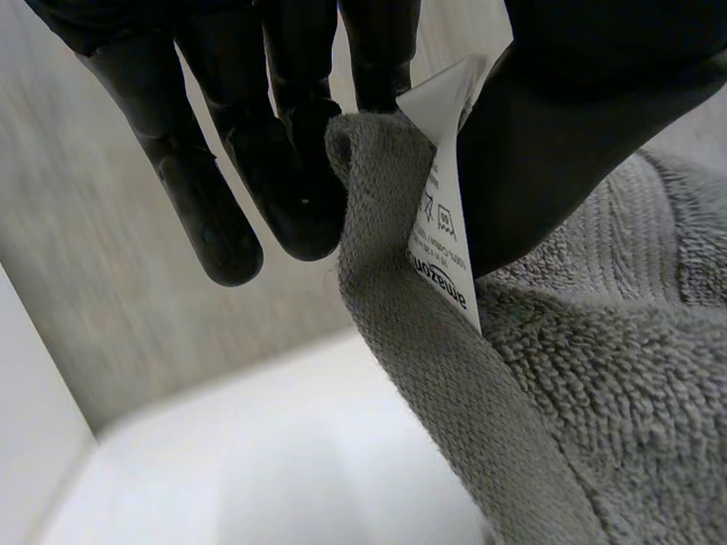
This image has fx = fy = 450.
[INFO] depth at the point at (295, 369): 22.0 in
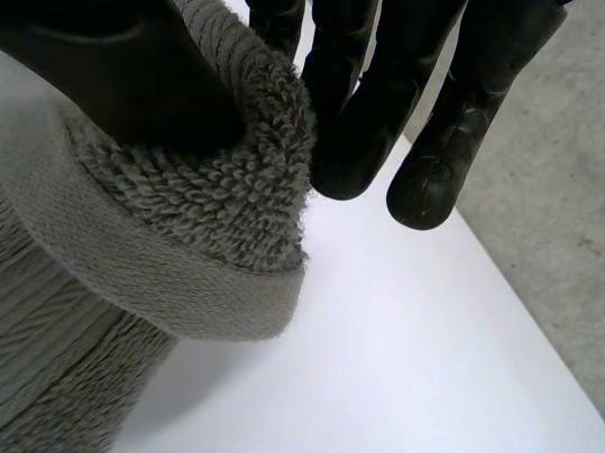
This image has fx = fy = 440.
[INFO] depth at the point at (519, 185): 23.1 in
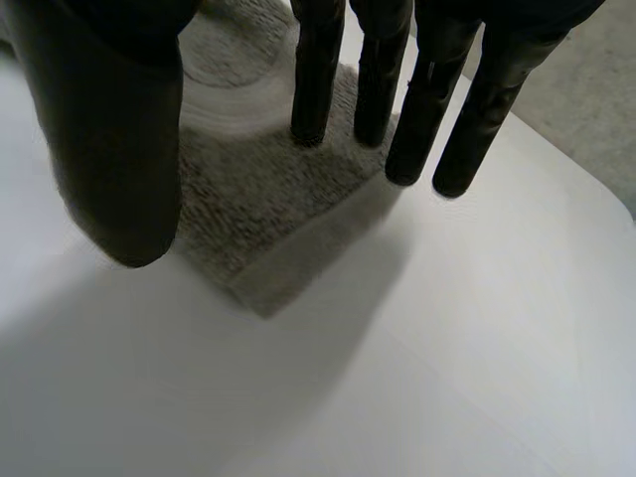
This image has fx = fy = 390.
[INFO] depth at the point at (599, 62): 20.0 in
